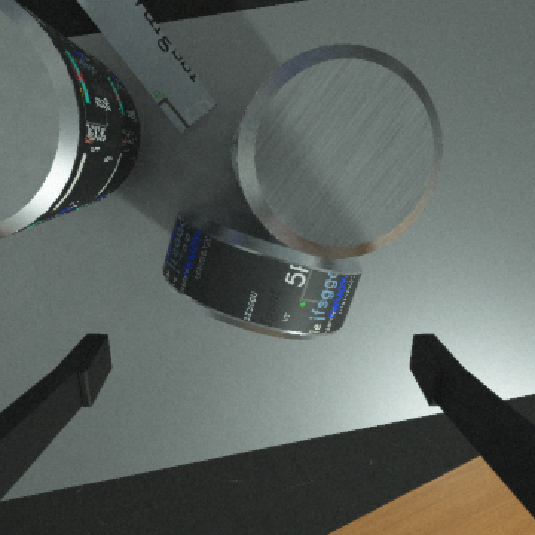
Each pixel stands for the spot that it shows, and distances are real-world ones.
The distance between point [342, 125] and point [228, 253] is 74 mm.
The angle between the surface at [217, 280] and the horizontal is 29°.
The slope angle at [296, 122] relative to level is 0°.
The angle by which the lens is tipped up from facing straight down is 14°.
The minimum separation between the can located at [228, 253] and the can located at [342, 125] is 7 mm.
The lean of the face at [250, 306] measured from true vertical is 81°.
